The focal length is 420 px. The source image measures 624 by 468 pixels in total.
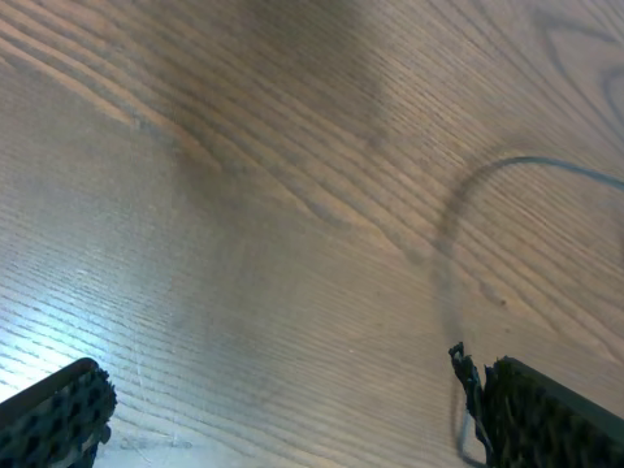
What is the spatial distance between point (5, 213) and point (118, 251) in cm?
6.6

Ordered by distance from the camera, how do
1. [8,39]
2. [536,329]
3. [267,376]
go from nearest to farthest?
[8,39] → [267,376] → [536,329]

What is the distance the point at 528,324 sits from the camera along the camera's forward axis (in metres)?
0.390

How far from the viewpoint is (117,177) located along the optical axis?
10.35 inches

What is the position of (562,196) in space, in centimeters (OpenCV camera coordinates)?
(23.3, -3.5, 39.8)

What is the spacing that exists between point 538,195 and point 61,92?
0.387m

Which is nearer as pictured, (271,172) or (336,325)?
(271,172)

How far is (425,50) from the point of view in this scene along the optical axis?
0.339 m

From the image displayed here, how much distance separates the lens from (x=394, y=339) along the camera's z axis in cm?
34.0

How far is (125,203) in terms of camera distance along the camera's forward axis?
265 millimetres

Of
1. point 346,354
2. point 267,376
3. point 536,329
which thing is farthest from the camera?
point 536,329

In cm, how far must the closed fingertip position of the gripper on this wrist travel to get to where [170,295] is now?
20.4

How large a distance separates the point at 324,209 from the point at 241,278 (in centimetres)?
7.9

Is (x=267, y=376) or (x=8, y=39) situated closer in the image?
(x=8, y=39)

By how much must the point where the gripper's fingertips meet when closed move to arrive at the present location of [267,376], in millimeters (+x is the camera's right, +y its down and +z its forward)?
(-29, 69, 209)

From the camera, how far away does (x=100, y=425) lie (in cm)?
9.1

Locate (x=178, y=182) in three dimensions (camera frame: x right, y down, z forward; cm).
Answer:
(-8.8, -3.4, 27.6)

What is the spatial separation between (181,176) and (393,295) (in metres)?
0.185

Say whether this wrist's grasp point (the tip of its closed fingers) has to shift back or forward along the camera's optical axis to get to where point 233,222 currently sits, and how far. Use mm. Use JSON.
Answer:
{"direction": "forward", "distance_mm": 195}

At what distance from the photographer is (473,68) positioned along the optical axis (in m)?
0.357

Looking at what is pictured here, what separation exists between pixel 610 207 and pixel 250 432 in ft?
1.305

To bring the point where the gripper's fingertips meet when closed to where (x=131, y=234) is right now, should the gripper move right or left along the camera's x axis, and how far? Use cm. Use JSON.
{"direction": "left", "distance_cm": 11.2}

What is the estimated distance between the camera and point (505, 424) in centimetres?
8.7

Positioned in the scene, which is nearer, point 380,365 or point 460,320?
point 380,365

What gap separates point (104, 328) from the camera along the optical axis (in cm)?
26.4

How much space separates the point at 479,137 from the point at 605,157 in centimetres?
15.4

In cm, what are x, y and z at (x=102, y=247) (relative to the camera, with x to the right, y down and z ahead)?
(-13.3, 0.9, 26.2)
